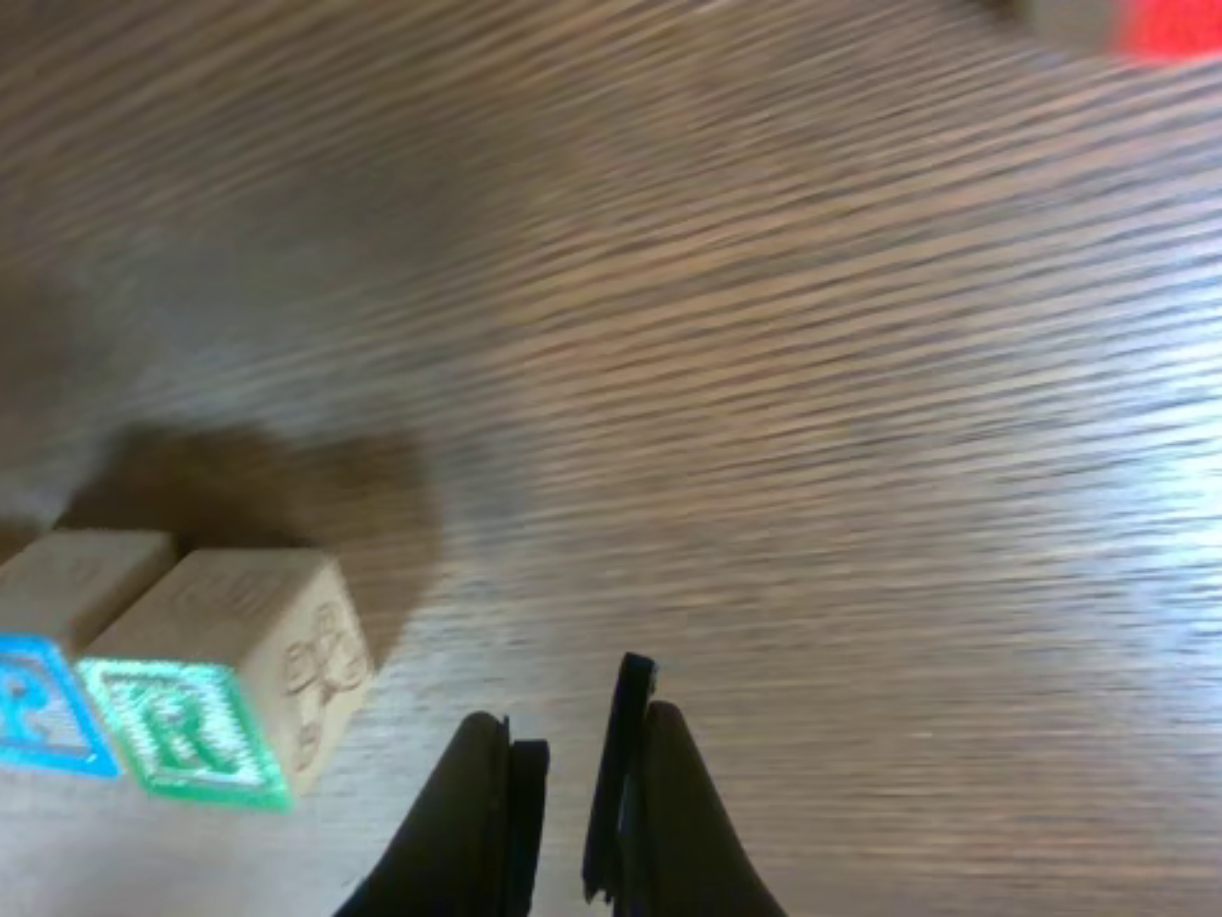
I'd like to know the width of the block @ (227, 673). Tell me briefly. Looks like 4.5 cm.
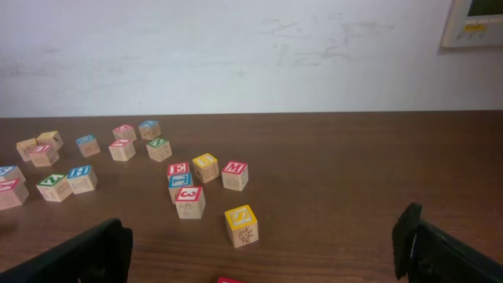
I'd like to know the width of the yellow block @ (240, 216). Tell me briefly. Looks like 3.1 cm.
